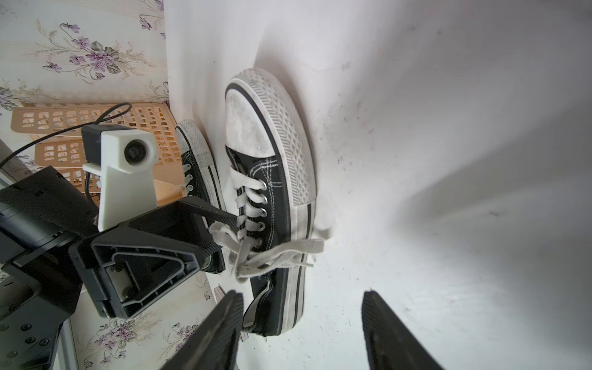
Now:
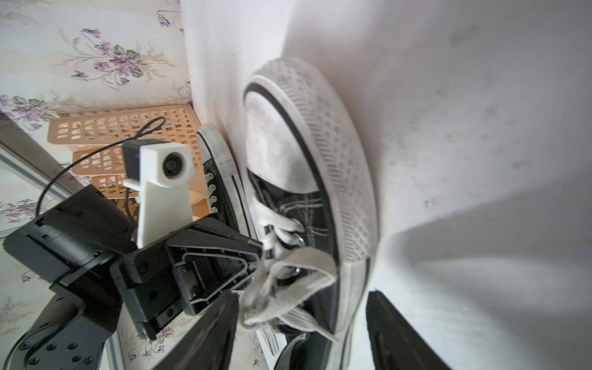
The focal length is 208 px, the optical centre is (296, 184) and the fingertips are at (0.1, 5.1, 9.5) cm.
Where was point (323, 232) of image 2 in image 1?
[278, 185]
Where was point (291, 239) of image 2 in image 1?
[258, 198]
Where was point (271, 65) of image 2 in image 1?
[245, 72]
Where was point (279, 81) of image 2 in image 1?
[250, 83]
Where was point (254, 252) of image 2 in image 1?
[231, 219]
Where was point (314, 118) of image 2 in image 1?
[273, 106]
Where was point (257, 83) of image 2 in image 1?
[236, 83]
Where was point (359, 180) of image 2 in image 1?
[301, 147]
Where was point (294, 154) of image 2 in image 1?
[260, 130]
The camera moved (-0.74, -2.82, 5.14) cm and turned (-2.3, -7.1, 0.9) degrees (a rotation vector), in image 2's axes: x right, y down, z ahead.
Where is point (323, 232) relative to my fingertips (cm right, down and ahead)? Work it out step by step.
Match in image 1: (278, 185)
Lens distortion: small
Without the rotation = (278, 185) rotated by (2.3, 7.1, -0.9) degrees = (304, 177)
Parallax in y = 177 − 232 = -55 px
Pixels from centre = 177 − 184 = -7 px
Depth = (focal length × move down − pixels from centre × move ahead) / parallax = (208 × (-2.82) − (-7) × 5.14) / (-55) = (-586.56 − (-35.98)) / (-55) = -550.58 / (-55) = 10.0 cm
Right of the camera = (x − centre x) × depth / focal length = (323 − 296) × 10.0 / 208 = 1.3 cm
Down from the camera = (y − centre y) × depth / focal length = (232 − 184) × 10.0 / 208 = 2.3 cm
Offset = (right, down, depth) − fingertips = (1.3, 2.3, 10.0) − (0.1, 5.1, 9.5) = (1.2, -2.8, 0.5) cm
Between the fingers? no
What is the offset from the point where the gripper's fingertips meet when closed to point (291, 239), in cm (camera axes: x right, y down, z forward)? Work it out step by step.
Match in image 1: (258, 198)
Lens distortion: small
Without the rotation = (258, 198) rotated by (2.3, 7.1, -0.9) degrees = (284, 190)
Parallax in y = 190 − 239 = -49 px
Pixels from centre = 190 − 184 = 6 px
Depth = (focal length × move down − pixels from centre × move ahead) / parallax = (208 × (-2.82) − 6 × 5.14) / (-49) = (-586.56 − 30.84) / (-49) = -617.4 / (-49) = 12.6 cm
Right of the camera = (x − centre x) × depth / focal length = (291 − 296) × 12.6 / 208 = -0.3 cm
Down from the camera = (y − centre y) × depth / focal length = (239 − 184) × 12.6 / 208 = 3.3 cm
Offset = (right, down, depth) − fingertips = (-0.3, 3.3, 12.6) − (0.1, 5.1, 9.5) = (-0.4, -1.8, 3.1) cm
Between the fingers? no
